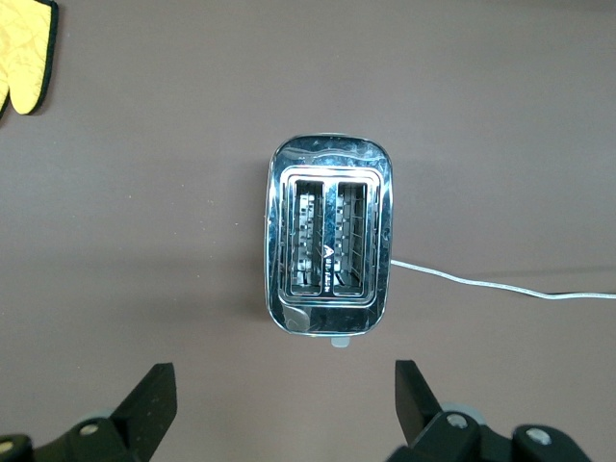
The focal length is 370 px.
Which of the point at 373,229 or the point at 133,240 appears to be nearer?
the point at 373,229

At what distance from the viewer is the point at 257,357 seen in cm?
64.2

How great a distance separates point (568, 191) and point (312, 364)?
53.7 cm

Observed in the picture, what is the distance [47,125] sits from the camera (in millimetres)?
600

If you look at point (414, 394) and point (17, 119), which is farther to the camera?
point (17, 119)

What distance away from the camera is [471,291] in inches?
25.47

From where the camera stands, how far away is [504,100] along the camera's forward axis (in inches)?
24.69

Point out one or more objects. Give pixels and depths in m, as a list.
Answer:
- toaster (330, 256): 0.456 m

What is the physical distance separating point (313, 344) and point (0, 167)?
23.28 inches

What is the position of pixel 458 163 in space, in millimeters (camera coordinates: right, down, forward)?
(252, -118, 631)

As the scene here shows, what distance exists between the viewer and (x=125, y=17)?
1.955 ft

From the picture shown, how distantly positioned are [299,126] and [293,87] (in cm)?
6.5

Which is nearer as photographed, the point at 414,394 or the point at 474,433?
the point at 474,433

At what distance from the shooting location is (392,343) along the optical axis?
0.648 m

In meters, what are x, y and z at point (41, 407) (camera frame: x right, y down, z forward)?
(-0.460, 0.300, 0.632)

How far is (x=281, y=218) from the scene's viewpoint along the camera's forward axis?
0.450 m

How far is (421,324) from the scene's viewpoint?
2.125 feet

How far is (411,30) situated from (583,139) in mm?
351
